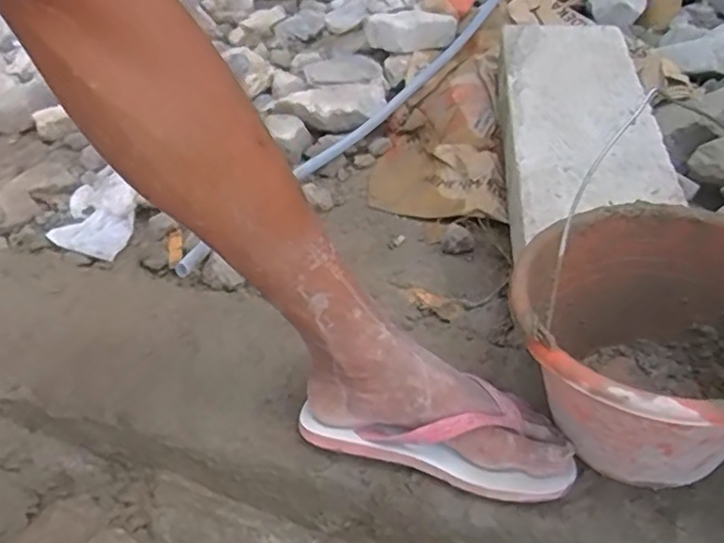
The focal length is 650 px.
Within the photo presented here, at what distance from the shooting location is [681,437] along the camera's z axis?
0.453 m

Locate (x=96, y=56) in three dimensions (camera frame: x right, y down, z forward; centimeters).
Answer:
(-15.3, -12.5, 38.8)

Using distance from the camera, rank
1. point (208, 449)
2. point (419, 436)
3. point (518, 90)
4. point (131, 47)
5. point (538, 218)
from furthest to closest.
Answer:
point (518, 90), point (538, 218), point (208, 449), point (419, 436), point (131, 47)

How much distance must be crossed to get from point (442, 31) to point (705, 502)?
0.953 meters

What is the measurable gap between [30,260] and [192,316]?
26.4 centimetres

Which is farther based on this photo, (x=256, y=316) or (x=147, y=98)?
(x=256, y=316)

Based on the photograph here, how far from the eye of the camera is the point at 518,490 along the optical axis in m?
0.519

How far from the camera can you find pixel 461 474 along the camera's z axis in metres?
0.534

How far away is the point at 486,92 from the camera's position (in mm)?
1070

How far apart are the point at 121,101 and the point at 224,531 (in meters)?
0.414

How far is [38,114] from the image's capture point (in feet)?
3.738

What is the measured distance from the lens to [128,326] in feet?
2.411

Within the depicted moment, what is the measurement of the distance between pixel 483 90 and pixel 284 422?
2.295ft

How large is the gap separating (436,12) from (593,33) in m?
0.340

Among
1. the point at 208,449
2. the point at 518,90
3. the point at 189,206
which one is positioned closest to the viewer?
the point at 189,206

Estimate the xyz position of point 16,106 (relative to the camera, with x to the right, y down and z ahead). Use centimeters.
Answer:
(-59.5, -28.4, 117.0)

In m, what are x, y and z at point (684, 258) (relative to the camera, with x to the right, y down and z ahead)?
(0.298, -0.012, 0.579)

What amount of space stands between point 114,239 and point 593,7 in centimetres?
95.8

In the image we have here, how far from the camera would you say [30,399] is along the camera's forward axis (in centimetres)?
67.5

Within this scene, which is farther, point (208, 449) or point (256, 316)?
point (256, 316)

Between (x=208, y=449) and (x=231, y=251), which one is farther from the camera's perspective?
(x=208, y=449)

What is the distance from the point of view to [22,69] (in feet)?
4.357

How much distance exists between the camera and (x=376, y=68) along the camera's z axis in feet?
3.832
